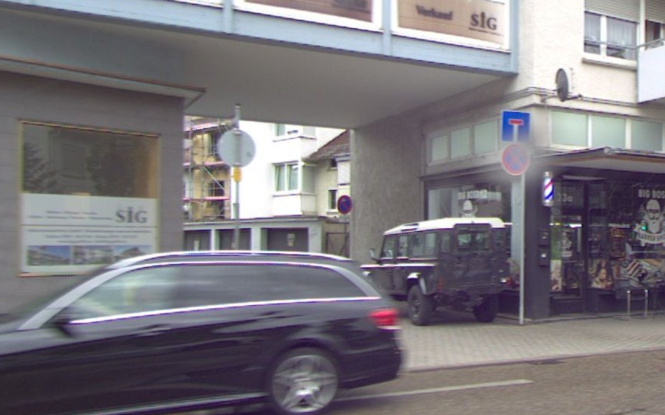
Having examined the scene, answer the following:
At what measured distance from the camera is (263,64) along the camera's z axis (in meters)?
16.4

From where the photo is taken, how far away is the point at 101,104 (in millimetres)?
13828

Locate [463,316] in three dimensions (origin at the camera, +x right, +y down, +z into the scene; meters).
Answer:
(2.63, 2.09, 14.82)

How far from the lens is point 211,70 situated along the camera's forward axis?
17.2m

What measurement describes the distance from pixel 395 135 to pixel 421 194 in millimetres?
2173

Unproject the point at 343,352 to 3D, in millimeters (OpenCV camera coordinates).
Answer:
(126, 1309, 7135)

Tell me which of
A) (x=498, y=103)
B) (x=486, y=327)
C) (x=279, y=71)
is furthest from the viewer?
(x=279, y=71)

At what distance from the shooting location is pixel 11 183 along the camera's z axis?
13.0 meters

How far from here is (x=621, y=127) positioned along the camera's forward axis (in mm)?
15740

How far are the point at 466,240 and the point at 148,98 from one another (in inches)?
246

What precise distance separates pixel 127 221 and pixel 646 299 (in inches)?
435

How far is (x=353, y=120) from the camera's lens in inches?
929

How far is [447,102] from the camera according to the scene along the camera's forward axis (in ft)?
59.0

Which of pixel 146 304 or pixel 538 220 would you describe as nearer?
pixel 146 304

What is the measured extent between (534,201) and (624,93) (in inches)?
118

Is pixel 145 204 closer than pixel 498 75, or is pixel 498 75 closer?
pixel 145 204

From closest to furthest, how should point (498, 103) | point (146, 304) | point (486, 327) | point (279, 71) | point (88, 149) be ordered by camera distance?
point (146, 304), point (486, 327), point (498, 103), point (279, 71), point (88, 149)

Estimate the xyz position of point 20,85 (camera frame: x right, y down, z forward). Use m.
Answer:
(-4.77, -1.84, 13.08)

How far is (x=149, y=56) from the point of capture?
47.2 ft

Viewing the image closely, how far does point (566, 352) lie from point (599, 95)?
7101 mm

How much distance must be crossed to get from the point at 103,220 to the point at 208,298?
21.6ft

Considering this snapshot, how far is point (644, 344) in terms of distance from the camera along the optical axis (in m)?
11.1

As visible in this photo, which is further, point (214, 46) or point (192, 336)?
point (214, 46)
